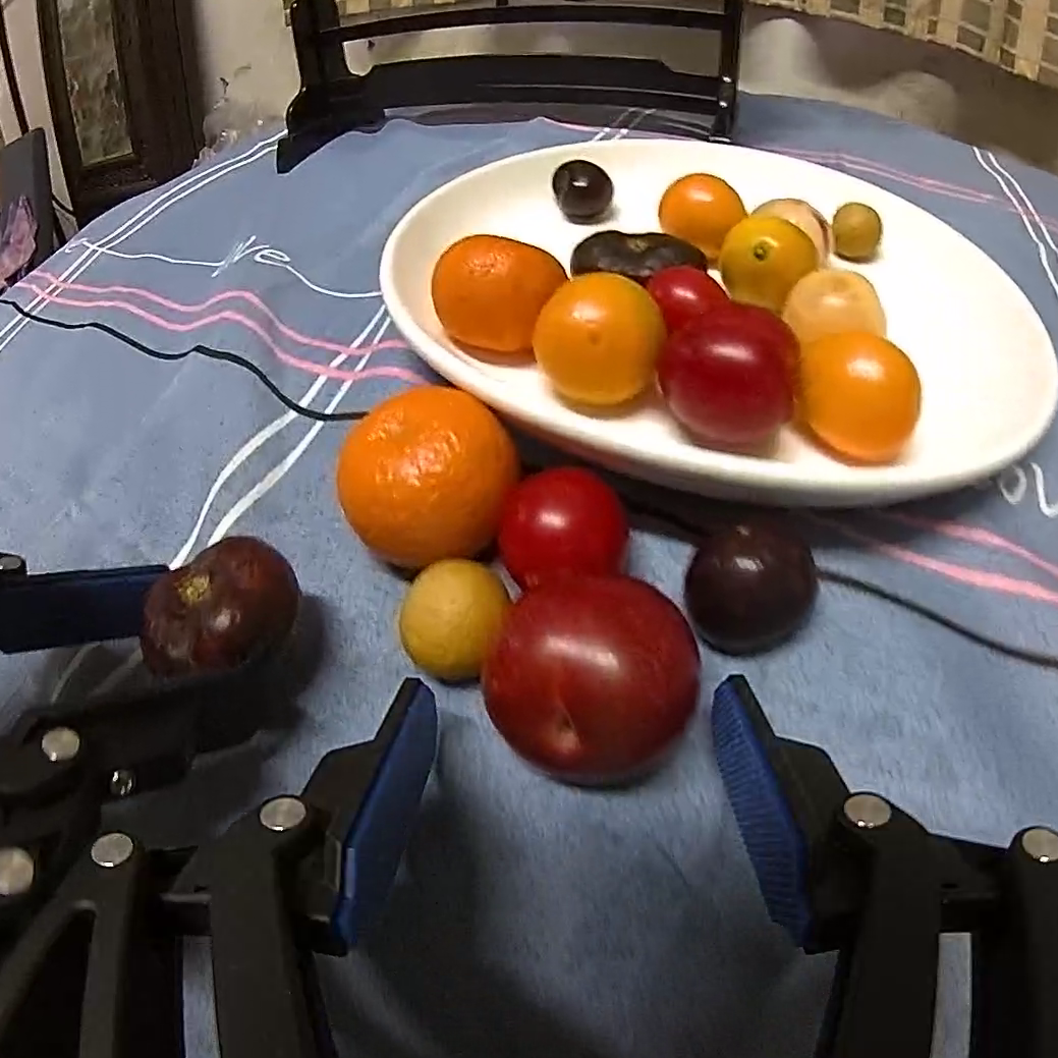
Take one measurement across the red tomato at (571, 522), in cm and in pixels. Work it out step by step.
Real span ≈ 2.9 cm
Opposite edges: (498, 537), (624, 512)
Span in the image = √((624 − 498)² + (537 − 512)²) = 128 px
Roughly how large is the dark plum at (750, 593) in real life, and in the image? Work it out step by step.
Real span ≈ 2.9 cm
Opposite edges: (750, 524), (750, 655)
Span in the image = 655 − 524 = 131 px
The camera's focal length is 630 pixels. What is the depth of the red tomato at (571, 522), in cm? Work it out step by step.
Depth = focal length × real span / span in the image = 630 × 2.9 / 128 = 14.3 cm
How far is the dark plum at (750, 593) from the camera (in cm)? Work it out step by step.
Depth = focal length × real span / span in the image = 630 × 2.9 / 131 = 13.9 cm
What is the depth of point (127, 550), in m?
0.159
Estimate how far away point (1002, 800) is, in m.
0.109
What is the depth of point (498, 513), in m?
0.143
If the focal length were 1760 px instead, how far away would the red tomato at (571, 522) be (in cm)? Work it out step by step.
Depth = focal length × real span / span in the image = 1760 × 2.9 / 128 = 39.9 cm
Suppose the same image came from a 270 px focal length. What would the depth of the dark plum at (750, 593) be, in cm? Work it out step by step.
Depth = focal length × real span / span in the image = 270 × 2.9 / 131 = 6.0 cm
